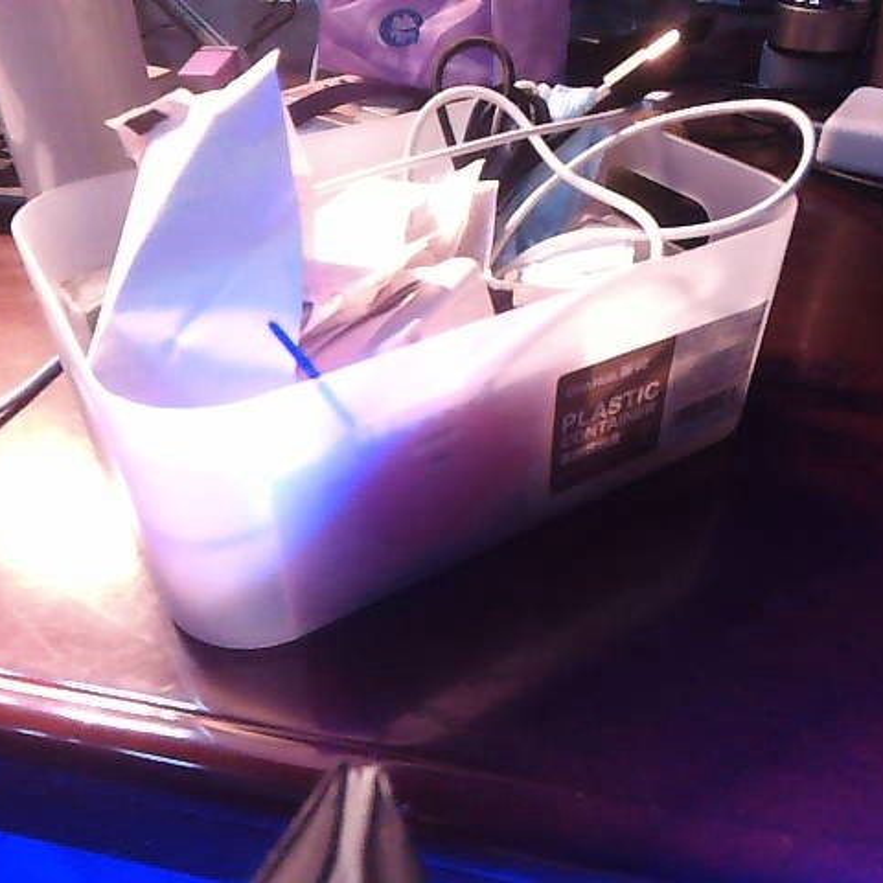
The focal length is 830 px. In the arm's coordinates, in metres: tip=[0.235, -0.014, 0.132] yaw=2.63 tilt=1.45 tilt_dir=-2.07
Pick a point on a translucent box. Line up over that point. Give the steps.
Translucent box: at (390, 462)
Where the gripper would land: below the image
Gap right in the image ≈ -0.007 m
Gap up in the image ≈ 0.119 m
Image right, in the arm's axes = (cos(yaw), sin(yaw)) = (cos(2.63), sin(2.63)) = (-0.872, 0.490)
Image up, in the arm's axes = (-sin(yaw), cos(yaw)) = (-0.490, -0.872)
Move = gap right · image right + gap up · image up = -0.007 · (-0.872, 0.490) + 0.119 · (-0.490, -0.872) = (-0.052, -0.107) m
Target = tip + move = (0.235, -0.014) + (-0.052, -0.107) = (0.183, -0.121) m
Distance to move = √((-0.052)² + (-0.107)²) = 0.119 m
Already lined up (within 0.02 m)? 0.119 ≥ 0.02, so no
